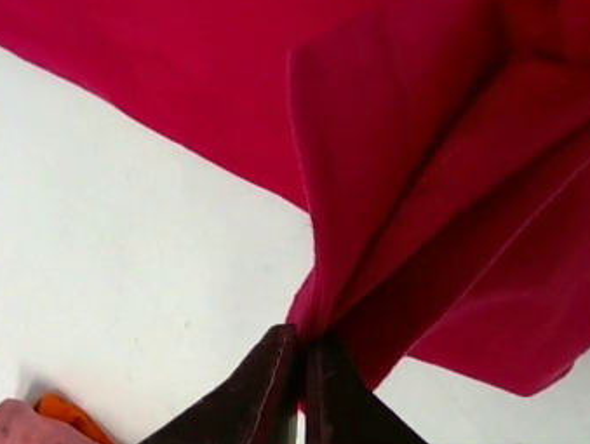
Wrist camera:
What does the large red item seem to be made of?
It seems to be made of soft fabric.
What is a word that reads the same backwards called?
A palindrome
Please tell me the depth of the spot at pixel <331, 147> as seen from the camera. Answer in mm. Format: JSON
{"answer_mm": 147}
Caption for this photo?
Gripper pinching a red cloth
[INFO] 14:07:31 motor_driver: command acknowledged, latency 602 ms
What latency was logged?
The logged latency was 602 ms.
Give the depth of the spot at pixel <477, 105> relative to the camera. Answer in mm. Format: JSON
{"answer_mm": 160}
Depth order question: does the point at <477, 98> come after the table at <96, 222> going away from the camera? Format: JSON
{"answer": false}
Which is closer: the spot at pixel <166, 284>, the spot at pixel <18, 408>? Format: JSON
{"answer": "spot at pixel <166, 284>"}
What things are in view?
A large red cloth, a dark gripper, a white surface, and some pink and orange material in the corner.
